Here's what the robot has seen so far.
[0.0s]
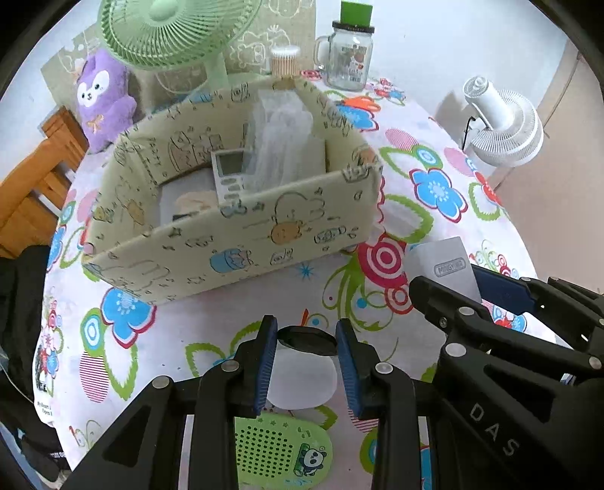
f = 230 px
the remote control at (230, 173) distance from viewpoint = 198 millimeters
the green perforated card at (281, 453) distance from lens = 133 millimeters
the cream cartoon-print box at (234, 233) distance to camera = 122 millimeters
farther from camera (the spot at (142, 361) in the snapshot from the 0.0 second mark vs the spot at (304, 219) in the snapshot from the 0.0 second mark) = The spot at (142, 361) in the snapshot from the 0.0 second mark
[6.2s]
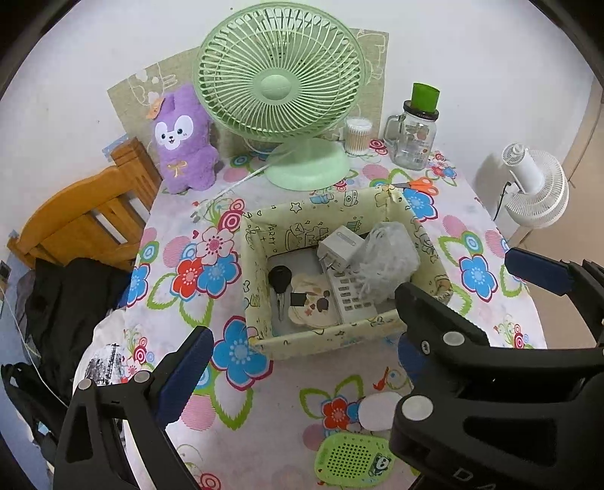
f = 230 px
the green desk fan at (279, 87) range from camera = 207 millimeters
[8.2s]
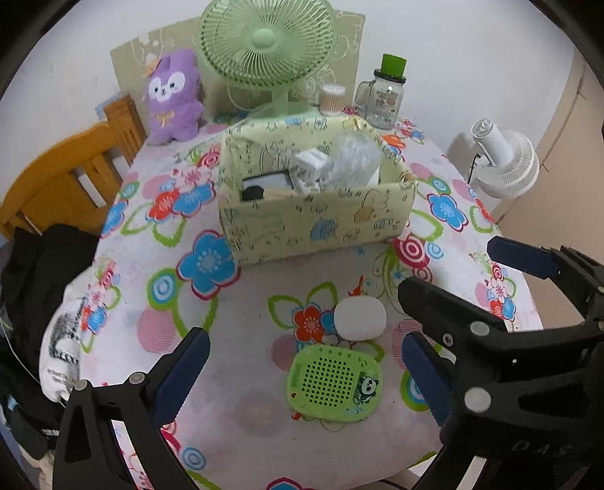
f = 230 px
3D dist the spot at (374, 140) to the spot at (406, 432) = 347 millimeters
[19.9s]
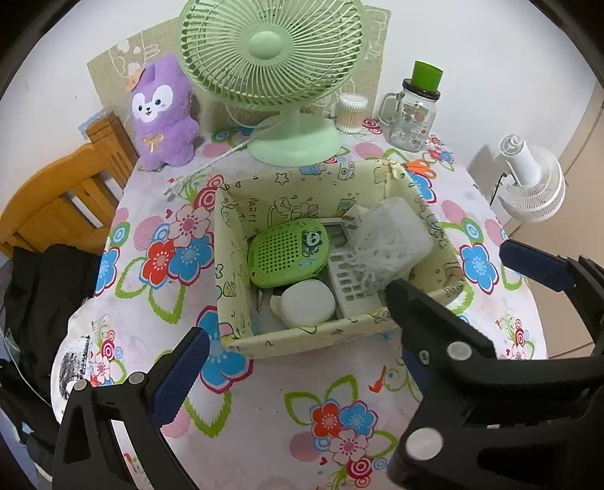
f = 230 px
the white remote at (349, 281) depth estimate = 227 millimeters
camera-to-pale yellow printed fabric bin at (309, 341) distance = 159 millimeters
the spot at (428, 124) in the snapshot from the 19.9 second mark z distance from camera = 327 millimeters
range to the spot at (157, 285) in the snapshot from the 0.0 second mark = 144 millimeters
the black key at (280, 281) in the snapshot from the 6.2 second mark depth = 307 millimeters
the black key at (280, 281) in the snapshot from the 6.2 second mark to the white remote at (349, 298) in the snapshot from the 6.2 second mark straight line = 97 millimeters
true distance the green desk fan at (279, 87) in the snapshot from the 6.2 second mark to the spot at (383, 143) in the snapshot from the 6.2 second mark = 371 millimeters
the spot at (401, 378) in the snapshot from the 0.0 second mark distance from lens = 67 millimeters
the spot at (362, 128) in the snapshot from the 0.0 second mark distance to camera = 286 millimeters
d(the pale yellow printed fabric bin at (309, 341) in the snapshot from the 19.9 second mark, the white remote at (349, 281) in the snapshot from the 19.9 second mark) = 88 millimeters
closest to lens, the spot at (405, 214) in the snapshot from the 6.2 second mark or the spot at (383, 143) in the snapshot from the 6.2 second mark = The spot at (405, 214) in the snapshot from the 6.2 second mark
